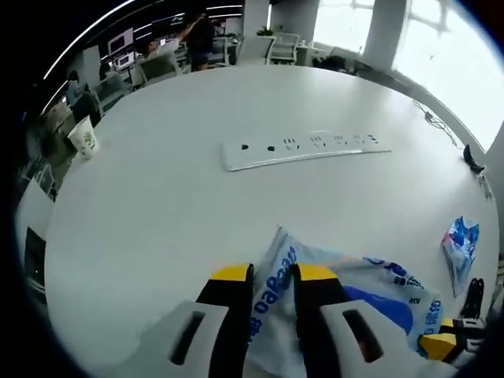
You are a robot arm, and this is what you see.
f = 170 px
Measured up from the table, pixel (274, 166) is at 0.0cm.
